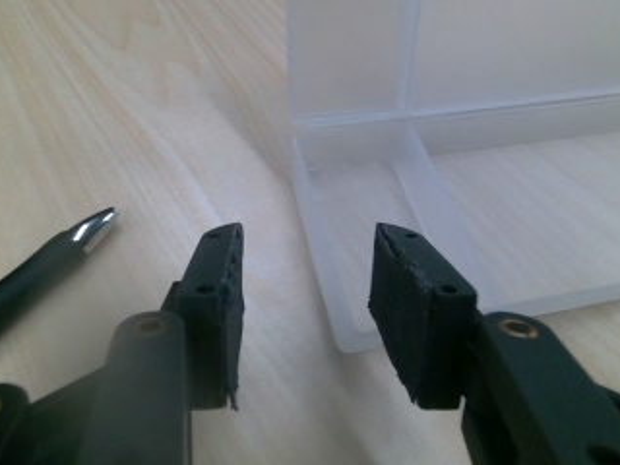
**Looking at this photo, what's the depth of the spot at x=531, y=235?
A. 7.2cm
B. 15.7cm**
B

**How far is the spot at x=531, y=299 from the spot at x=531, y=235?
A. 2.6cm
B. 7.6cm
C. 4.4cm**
A

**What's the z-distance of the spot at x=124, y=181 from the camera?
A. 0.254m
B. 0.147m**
B

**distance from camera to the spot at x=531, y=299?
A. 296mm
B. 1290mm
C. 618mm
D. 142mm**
D

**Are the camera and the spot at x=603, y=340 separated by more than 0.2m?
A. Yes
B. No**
B

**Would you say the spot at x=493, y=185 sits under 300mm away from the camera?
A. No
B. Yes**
B

